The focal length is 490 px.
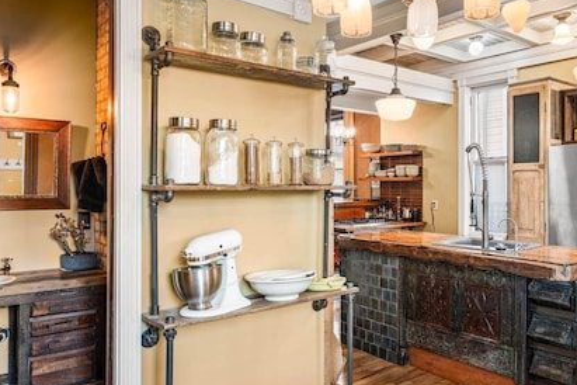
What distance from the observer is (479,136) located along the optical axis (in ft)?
19.9

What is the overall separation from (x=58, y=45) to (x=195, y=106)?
5.16ft

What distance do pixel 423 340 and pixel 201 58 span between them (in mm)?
2588

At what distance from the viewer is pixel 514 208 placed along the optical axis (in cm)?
486

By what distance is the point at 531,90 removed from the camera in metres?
4.66

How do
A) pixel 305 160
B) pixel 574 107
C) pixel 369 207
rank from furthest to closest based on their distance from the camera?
pixel 369 207 → pixel 574 107 → pixel 305 160

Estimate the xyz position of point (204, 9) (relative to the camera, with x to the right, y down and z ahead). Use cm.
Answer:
(-37, -83, 227)

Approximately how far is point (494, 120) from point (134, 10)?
4.93 m

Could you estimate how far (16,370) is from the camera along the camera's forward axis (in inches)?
117

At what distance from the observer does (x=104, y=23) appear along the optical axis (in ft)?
9.61

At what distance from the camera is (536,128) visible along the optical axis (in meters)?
4.61

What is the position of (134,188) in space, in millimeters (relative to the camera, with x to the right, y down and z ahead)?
(-652, -15, 2163)

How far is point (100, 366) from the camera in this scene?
2.99 m

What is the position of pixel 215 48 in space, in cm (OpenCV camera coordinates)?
(-33, -67, 234)

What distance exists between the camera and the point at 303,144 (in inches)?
106

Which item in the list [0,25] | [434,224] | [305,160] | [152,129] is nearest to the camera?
[152,129]

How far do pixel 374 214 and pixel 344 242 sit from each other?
381cm

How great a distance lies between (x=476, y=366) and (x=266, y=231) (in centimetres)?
180

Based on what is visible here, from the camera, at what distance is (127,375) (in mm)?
2157

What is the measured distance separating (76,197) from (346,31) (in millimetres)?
2173

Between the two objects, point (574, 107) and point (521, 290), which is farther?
point (574, 107)

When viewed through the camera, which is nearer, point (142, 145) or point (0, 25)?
point (142, 145)

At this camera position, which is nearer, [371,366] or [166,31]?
[166,31]
